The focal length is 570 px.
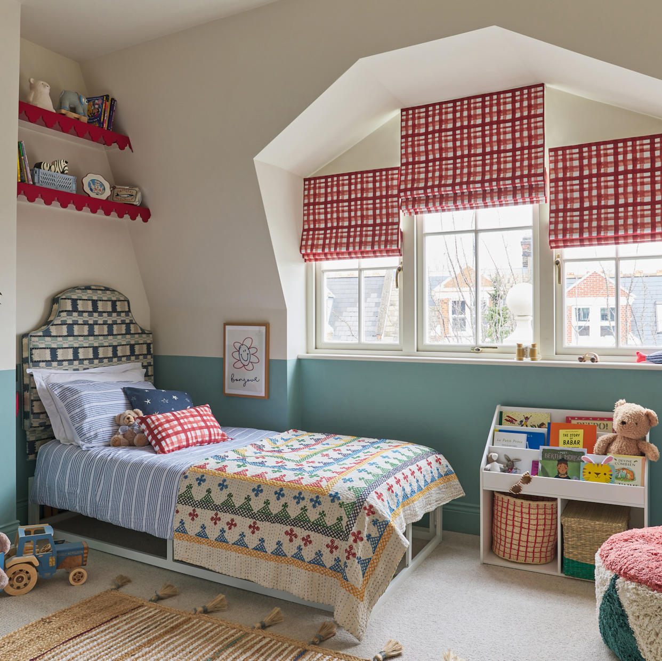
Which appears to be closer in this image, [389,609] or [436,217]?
[389,609]

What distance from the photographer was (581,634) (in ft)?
7.06

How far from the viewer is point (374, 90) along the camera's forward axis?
10.1ft

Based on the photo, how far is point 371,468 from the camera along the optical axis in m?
2.57

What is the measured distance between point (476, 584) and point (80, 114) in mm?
3261

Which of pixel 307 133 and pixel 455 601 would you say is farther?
pixel 307 133

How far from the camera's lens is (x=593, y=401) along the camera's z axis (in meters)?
2.91

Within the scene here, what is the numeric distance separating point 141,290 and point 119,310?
0.94ft

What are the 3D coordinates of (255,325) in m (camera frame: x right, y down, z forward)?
(-0.49, -0.03, 3.68)

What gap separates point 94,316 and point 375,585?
7.91ft

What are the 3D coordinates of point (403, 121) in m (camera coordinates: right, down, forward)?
(0.42, -1.21, 3.32)

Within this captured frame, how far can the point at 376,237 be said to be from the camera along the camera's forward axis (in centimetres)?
346

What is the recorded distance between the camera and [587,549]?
2.57 meters

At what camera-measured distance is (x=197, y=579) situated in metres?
2.64

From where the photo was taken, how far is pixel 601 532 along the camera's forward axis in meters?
2.53

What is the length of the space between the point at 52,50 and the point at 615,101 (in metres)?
3.09

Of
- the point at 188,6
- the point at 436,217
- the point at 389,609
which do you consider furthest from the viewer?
the point at 436,217

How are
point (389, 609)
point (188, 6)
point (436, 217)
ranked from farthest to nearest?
point (436, 217), point (188, 6), point (389, 609)

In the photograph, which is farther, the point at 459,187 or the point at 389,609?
the point at 459,187

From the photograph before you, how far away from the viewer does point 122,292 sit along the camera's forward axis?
12.7 feet

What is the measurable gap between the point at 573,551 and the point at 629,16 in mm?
2252

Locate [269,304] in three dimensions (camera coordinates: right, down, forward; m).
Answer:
(-0.39, -0.16, 3.62)

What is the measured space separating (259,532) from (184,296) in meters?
2.01
